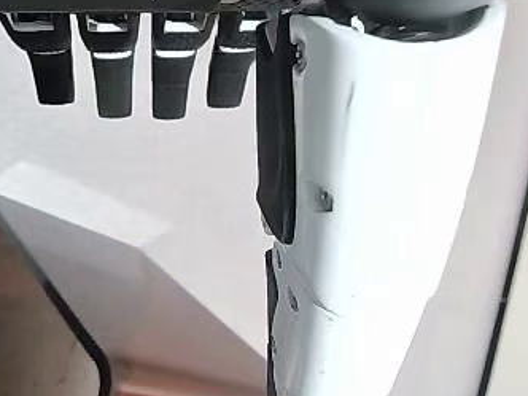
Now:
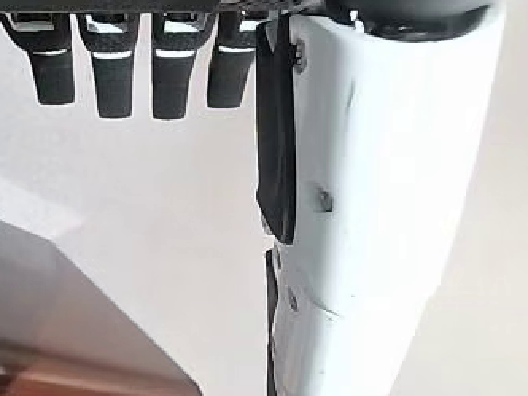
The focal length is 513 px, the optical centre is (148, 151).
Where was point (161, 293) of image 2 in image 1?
[251, 297]
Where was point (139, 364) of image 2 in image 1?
[250, 378]
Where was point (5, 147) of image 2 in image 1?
[93, 157]
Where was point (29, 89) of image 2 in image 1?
hidden
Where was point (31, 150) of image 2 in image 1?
[117, 158]
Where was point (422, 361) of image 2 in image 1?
out of view
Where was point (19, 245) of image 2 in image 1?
[114, 254]
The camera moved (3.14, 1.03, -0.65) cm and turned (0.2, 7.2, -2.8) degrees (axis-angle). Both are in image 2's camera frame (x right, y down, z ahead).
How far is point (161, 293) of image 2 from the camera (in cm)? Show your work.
Same point in image 1: (251, 297)
Lens distortion: small
Without the rotation = (251, 297) rotated by (-0.2, -7.2, 2.8) degrees = (178, 300)
Shift in x = 178 − 161 = 17 px
Pixels from centre = 178 − 148 = 30 px
Depth = (focal length × move right − pixels from centre × move ahead) / shift = (513 × 3.14 − 30 × (-0.65)) / 17 = (1610.82 − (-19.5)) / 17 = 1630.32 / 17 = 95.9 cm
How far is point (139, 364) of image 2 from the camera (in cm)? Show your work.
Same point in image 1: (250, 378)
Lens distortion: small
Without the rotation = (250, 378) rotated by (-0.2, -7.2, 2.8) degrees = (173, 380)
Shift in x = 173 − 139 = 34 px
Pixels from centre = 173 − 148 = 25 px
Depth = (focal length × move right − pixels from centre × move ahead) / shift = (513 × 3.14 − 25 × (-0.65)) / 34 = (1610.82 − (-16.25)) / 34 = 1627.07 / 34 = 47.9 cm
